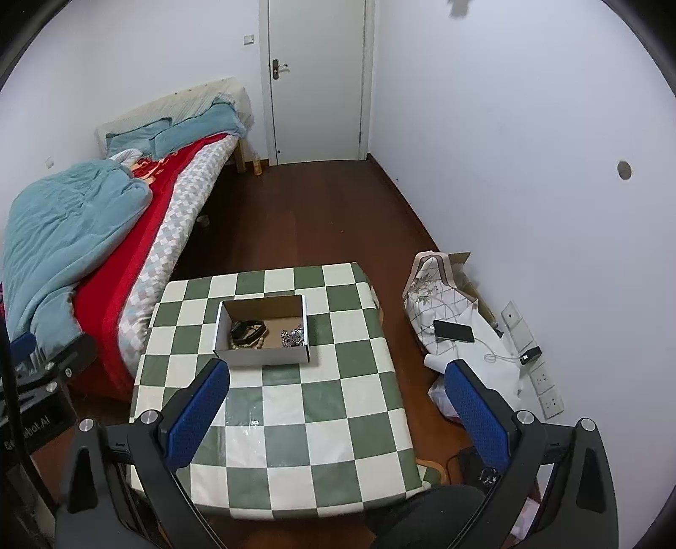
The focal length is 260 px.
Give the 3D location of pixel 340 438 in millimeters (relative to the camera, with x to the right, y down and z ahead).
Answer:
(7, 270, 408)

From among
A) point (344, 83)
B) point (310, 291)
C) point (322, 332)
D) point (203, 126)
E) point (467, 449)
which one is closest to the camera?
point (322, 332)

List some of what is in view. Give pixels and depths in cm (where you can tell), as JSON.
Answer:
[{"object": "small open cardboard box", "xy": [262, 357], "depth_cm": 47.4}, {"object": "phone", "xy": [453, 330], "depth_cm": 84.3}, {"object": "black band", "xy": [245, 328]}]

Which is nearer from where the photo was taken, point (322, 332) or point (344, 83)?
point (322, 332)

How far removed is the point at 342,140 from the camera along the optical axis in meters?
2.206

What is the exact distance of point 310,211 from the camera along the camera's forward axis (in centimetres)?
170.9

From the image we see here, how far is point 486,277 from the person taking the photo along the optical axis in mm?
947

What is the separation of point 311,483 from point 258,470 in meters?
0.095

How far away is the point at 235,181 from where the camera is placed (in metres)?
2.071

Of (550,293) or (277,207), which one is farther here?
(277,207)

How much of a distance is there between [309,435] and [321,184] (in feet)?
6.300

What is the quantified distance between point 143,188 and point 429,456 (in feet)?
5.110

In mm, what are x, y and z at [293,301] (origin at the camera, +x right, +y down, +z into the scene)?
(-91, 31, 549)

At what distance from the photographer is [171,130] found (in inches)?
59.70

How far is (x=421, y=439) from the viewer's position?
0.775m

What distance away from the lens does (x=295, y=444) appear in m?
0.398

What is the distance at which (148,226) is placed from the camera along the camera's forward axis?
0.772 m

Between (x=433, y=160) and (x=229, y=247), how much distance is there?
1.258 meters
